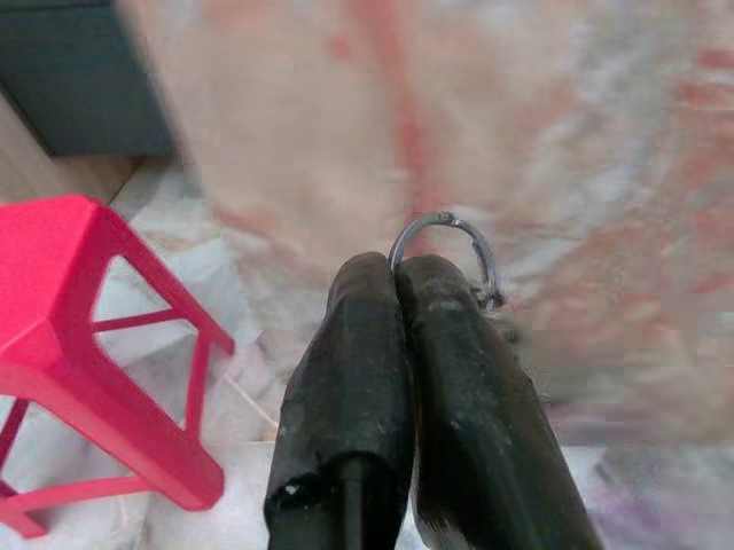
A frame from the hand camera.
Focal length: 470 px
The estimated depth of the surface at (301, 253) from the camera is 0.314 m.
The estimated depth of the surface at (20, 306) from the camera is 0.488 m.
The estimated depth of the surface at (674, 313) from the camera is 0.335 m.
The estimated depth of the surface at (43, 69) from the camera is 0.911 m.
The estimated depth of the surface at (586, 118) from the camera is 0.237 m.
The estimated depth of the surface at (83, 280) from the camera is 0.548 m.
